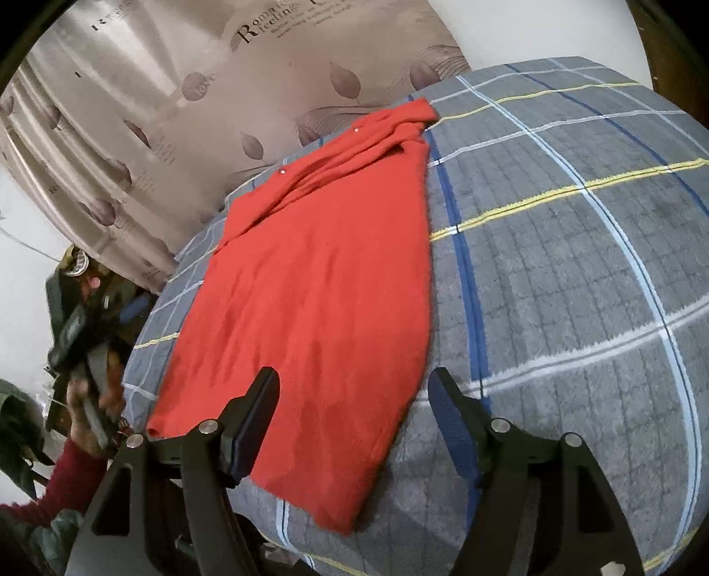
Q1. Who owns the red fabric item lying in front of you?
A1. I can't tell from a photo.

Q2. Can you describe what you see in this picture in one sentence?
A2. A red piece of clothing or cloth, folded over at its far end, lies on a grey plaid cover in front of a leaf-patterned curtain, with black gripper jaws in the foreground and a person's hand with another black device at the left.

Q3. Work out how far the red knit garment seen at x=319, y=283 is from the camera's viewpoint.
A3. Depth: 21.3 centimeters.

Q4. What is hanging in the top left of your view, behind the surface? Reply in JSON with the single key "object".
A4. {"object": "curtain with printed leaves and lettering"}

Q5. Compute the depth of point x=527, y=297 in camera coordinates.
A5. Roughly 11.8 centimeters.

Q6. What depth does the camera see the grey plaid blanket seen at x=576, y=275 at?
A6. It's about 10.6 centimeters away.

